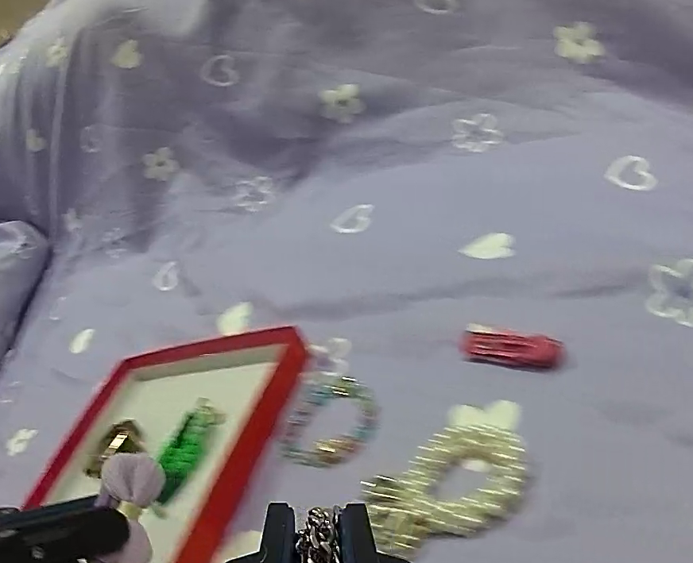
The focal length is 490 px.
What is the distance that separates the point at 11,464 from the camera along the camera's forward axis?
1.347 feet

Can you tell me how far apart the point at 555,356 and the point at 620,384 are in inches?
1.56

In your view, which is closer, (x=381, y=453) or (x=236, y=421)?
(x=381, y=453)

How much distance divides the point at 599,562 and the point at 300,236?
14.95 inches

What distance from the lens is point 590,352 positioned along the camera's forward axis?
24.0 cm

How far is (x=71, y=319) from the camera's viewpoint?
606 mm

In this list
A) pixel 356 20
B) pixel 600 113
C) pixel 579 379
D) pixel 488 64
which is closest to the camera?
pixel 579 379

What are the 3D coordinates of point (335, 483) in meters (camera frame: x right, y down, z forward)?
(-0.005, 0.108, 0.247)

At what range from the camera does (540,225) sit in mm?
339

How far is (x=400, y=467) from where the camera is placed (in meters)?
0.239

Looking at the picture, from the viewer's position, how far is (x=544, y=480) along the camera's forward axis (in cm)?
19.5

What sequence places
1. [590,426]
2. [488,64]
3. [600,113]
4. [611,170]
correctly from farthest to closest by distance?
[488,64], [600,113], [611,170], [590,426]

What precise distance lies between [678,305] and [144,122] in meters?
0.579

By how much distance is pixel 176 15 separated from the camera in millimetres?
492

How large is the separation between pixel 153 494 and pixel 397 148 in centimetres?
38.8

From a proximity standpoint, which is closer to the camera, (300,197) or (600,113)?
(600,113)

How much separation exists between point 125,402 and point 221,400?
0.130 meters

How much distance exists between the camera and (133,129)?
0.563m

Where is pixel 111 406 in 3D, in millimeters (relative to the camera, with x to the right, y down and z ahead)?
(-222, 111, 413)

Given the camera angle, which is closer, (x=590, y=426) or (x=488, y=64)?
(x=590, y=426)

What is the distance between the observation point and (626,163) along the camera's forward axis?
34.9 cm

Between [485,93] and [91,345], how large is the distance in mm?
514

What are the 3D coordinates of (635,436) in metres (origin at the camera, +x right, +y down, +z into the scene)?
(0.136, 0.064, 0.190)
